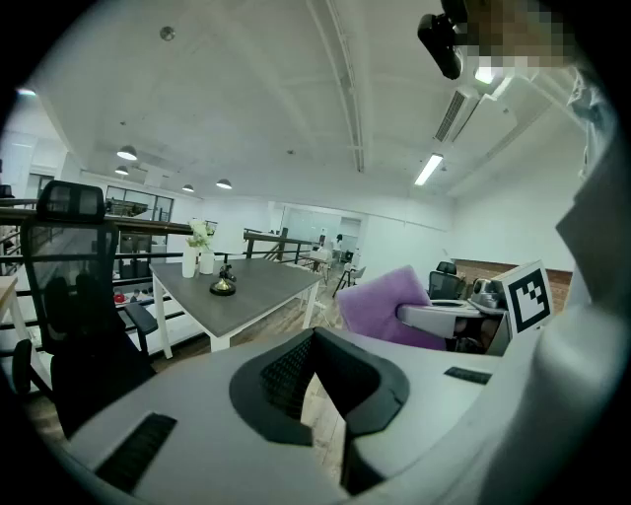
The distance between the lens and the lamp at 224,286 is sixty-four centimetres.
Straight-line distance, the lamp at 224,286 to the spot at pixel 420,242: four hundred forty-nine centimetres.
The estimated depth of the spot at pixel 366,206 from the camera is three hundred ninety-three centimetres.
